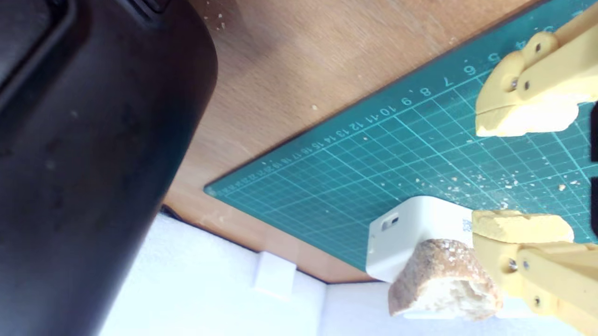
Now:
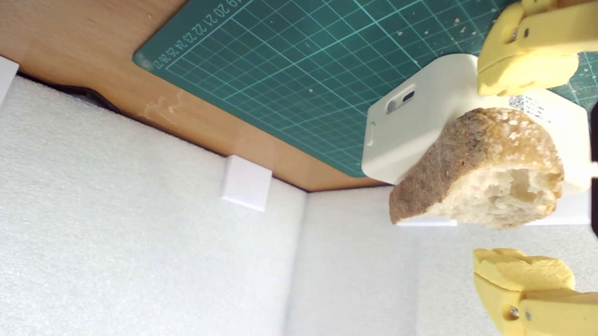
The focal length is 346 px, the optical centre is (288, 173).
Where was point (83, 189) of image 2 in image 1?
[151, 282]
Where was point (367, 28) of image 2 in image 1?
[362, 181]
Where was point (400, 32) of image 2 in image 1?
[383, 184]
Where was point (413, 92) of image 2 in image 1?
[397, 218]
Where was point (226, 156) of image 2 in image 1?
[258, 252]
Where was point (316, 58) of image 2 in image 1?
[330, 193]
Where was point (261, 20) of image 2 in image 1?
[293, 174]
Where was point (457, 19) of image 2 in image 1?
[417, 179]
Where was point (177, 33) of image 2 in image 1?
[237, 178]
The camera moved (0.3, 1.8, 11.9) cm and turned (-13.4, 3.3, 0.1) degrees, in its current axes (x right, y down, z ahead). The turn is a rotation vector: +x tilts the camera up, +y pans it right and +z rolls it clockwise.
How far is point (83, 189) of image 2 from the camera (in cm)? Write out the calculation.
Match in image 1: (151, 282)
Lens distortion: small
Without the rotation = (151, 282) rotated by (13.4, -3.3, -0.1) degrees = (134, 199)
Disparity in x = 134 − 83 = 51 px
Pixels from centre = 134 − 288 = -154 px
Depth = (focal length × move right − pixels from centre × move ahead) ÷ disparity = (346 × 0.3 − (-154) × 11.9) ÷ 51 = (103.8 − (-1832.6)) ÷ 51 = 1936.4 ÷ 51 = 38.0 cm
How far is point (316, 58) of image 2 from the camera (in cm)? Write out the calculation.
Match in image 1: (330, 193)
Lens distortion: small
Without the rotation = (330, 193) rotated by (13.4, -3.3, -0.1) degrees = (310, 111)
Disparity in y = 111 − 58 = 53 px
Pixels from centre = 111 − 173 = -62 px
Depth = (focal length × move down − pixels from centre × move ahead) ÷ disparity = (346 × 1.8 − (-62) × 11.9) ÷ 53 = (622.8 − (-737.8)) ÷ 53 = 1360.6 ÷ 53 = 25.7 cm
